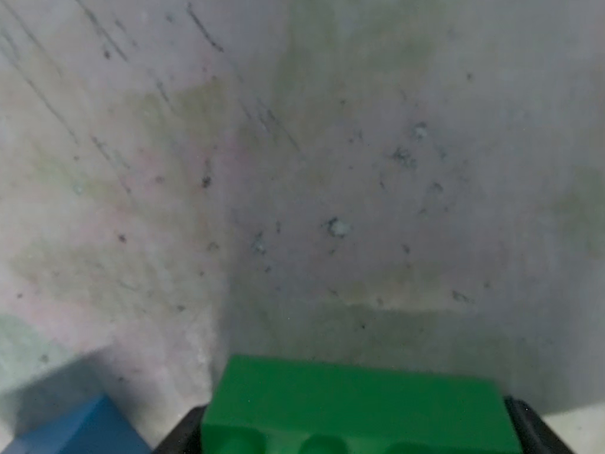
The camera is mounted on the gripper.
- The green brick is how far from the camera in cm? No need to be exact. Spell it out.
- eight centimetres
